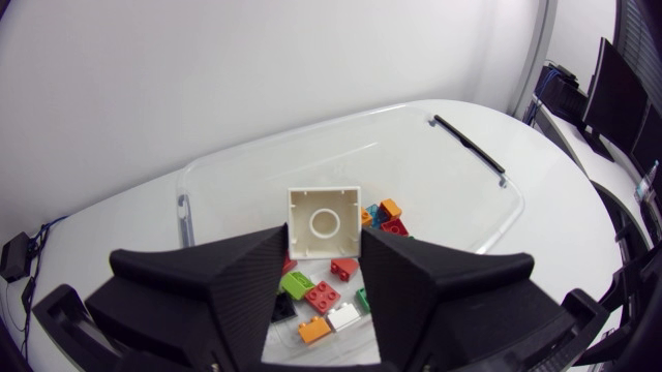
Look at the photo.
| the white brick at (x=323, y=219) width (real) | 3.1 cm. |
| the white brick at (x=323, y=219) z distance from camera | 10.1 cm. |
